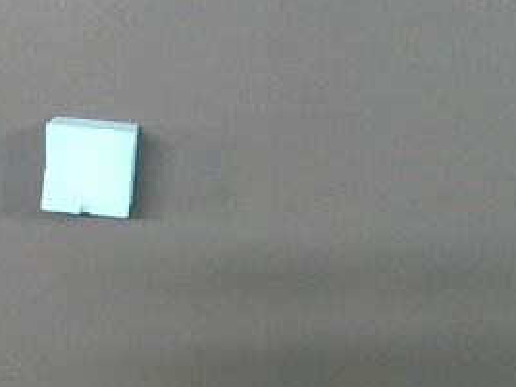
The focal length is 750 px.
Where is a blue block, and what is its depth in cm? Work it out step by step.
Location: (91, 154)
Endpoints: (85, 212), (93, 120)
Span in pixels = √((93 − 85)² + (212 − 120)²) = 92 px
Actual span ≈ 6.5 cm
Distance = focal length × actual span ÷ span in pixels = 750 × 6.5 ÷ 92 = 53.0 cm
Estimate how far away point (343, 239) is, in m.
0.586
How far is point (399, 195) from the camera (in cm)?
57.8
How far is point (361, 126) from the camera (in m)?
0.565
